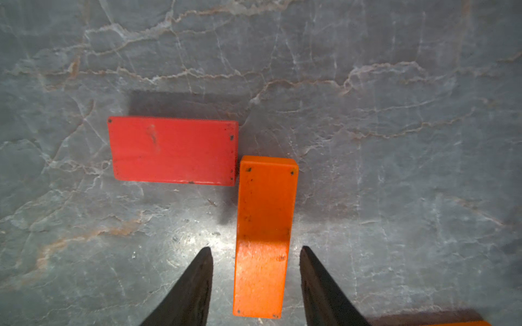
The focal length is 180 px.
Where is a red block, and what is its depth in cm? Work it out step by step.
Location: (172, 151)
Endpoints: (111, 147), (237, 153)
Size in pixels = sqrt((237 - 111)**2 + (153 - 147)**2) = 126 px
Real size ~ 6.1 cm
Distance from the camera = focal length * real size / size in pixels = 180 * 6.1 / 126 = 8.7 cm
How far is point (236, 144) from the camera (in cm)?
8.8
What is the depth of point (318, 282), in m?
0.069
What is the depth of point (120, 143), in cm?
8.8
